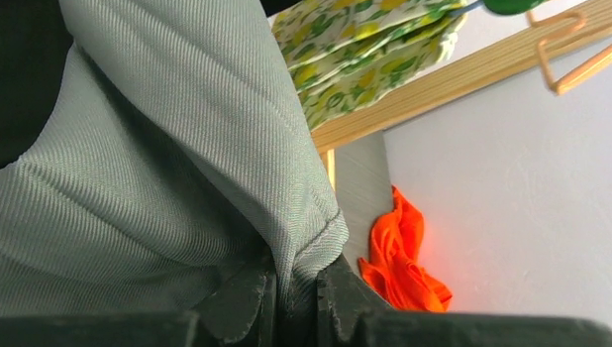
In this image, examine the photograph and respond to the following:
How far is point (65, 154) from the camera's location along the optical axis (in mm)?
112

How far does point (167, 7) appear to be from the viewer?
0.12 m

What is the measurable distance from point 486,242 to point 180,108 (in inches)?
32.39

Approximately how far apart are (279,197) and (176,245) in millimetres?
37

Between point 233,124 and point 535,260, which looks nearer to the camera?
point 233,124

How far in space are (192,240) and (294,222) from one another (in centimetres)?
3.4

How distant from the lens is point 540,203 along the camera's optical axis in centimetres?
78.8

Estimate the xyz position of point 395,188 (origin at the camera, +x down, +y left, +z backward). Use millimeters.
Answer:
(36, -205, -983)

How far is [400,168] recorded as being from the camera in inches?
39.38

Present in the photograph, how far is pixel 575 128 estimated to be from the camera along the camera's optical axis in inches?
31.20

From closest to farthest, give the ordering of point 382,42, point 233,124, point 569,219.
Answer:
point 233,124 → point 382,42 → point 569,219

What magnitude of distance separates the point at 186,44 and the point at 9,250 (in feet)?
0.24

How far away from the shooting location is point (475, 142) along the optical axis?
906 mm

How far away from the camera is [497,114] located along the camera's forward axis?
2.940 feet

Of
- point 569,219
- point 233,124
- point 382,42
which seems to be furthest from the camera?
point 569,219

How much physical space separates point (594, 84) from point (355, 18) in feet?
2.29

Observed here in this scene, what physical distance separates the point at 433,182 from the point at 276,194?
0.88 m

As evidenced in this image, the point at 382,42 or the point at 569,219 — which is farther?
the point at 569,219

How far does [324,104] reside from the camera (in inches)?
14.60

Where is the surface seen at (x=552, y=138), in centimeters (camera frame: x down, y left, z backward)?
(-6.6, -46.6, -81.4)

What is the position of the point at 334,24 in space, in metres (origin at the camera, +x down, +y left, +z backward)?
(-0.110, -0.021, -0.323)

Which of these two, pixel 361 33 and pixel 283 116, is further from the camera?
pixel 361 33

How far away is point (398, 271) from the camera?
72.8 cm
